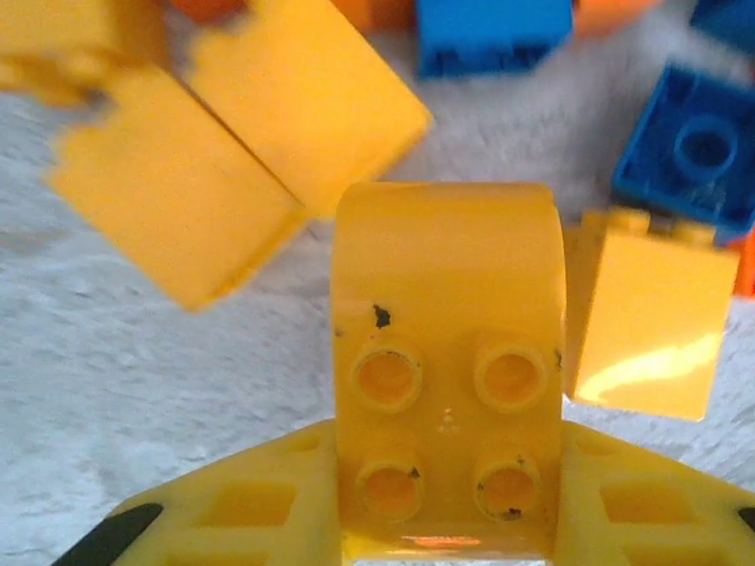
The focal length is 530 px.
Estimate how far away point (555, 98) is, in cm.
14.1
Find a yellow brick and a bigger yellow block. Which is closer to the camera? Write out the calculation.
Yellow brick: pixel (645, 293), depth ~ 11.6 cm
Bigger yellow block: pixel (447, 272), depth ~ 6.9 cm
Comparison: 6.9 < 11.6
Answer: bigger yellow block
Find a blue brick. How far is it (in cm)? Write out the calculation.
Pixel: (712, 140)
Edge pixels: (682, 215), (733, 85)
Size in pixels = sqrt((733 - 682)**2 + (215 - 85)**2) = 140 px
Physical size ~ 3.1 cm
Distance from the camera = focal length * physical size / size in pixels = 530 * 3.1 / 140 = 11.7 cm
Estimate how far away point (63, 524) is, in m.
0.14
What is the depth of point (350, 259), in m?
0.07
